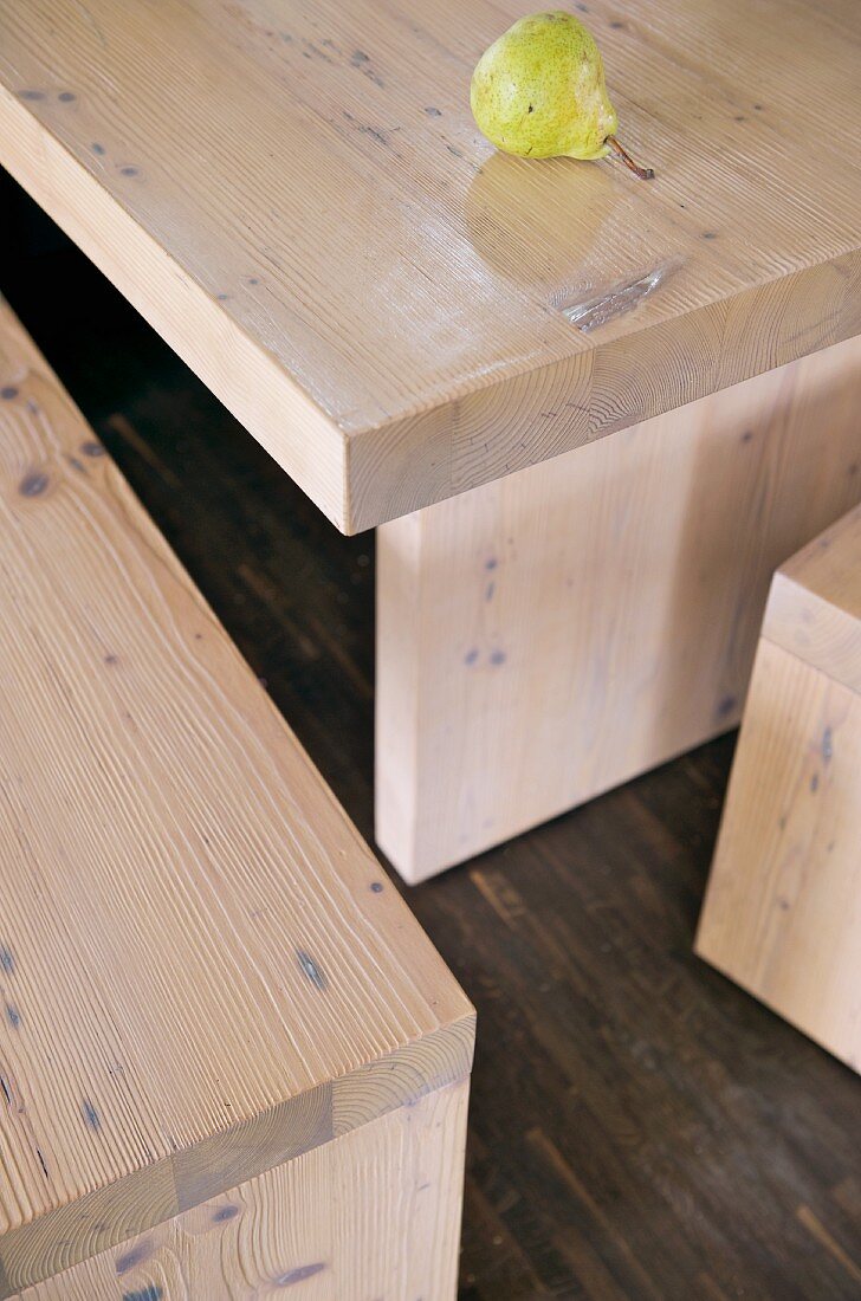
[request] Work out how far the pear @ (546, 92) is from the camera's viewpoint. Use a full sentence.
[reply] From the lens, the pear @ (546, 92) is about 1.154 metres away.
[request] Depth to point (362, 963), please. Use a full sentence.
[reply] The distance between the lens and point (362, 963) is 1.057 metres.
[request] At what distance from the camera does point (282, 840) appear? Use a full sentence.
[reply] Point (282, 840) has a depth from the camera of 1.102 metres.
